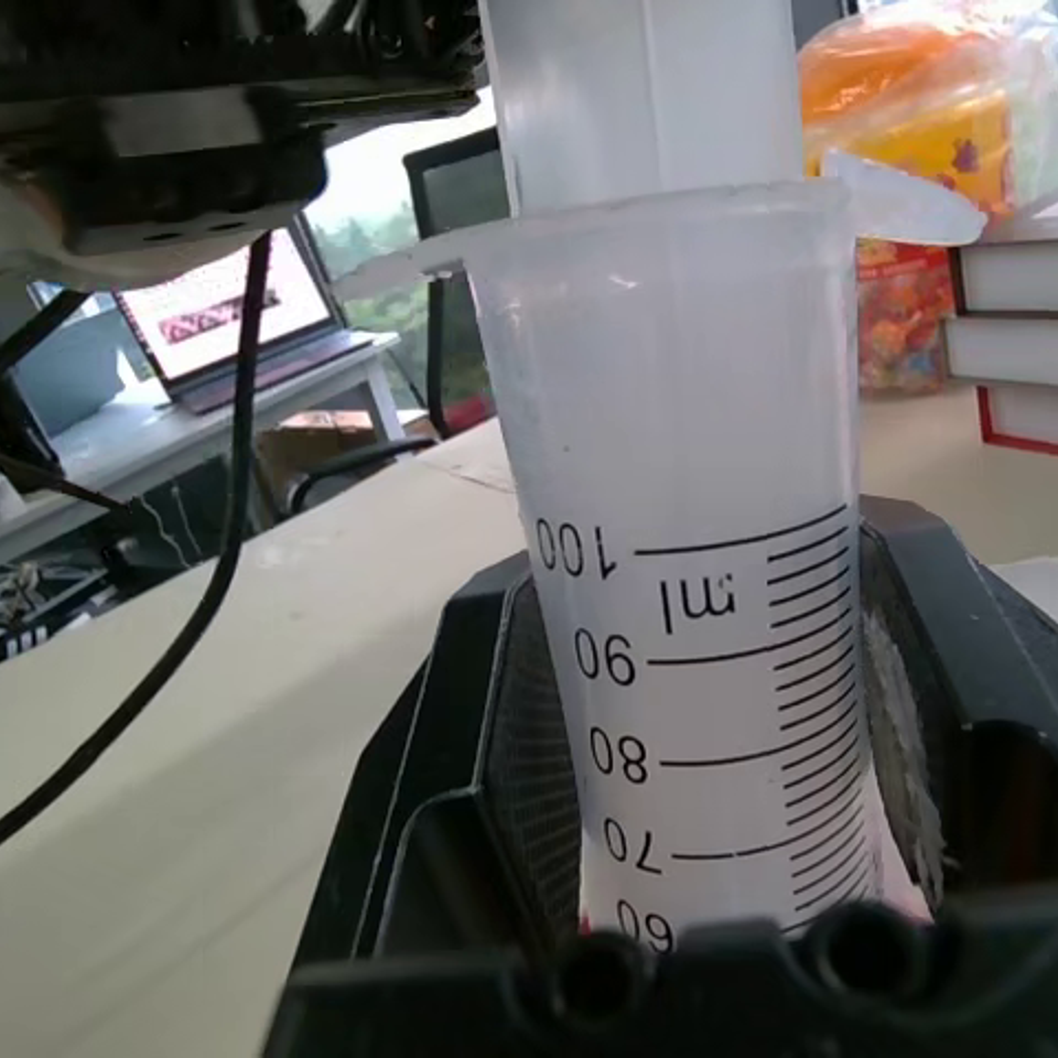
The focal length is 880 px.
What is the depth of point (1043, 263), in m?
0.345
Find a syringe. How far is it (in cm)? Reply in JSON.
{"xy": [697, 618], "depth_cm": 7.5}
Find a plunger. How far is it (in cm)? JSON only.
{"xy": [640, 87], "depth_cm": 6.9}
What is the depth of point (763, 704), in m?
0.078
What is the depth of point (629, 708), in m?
0.079
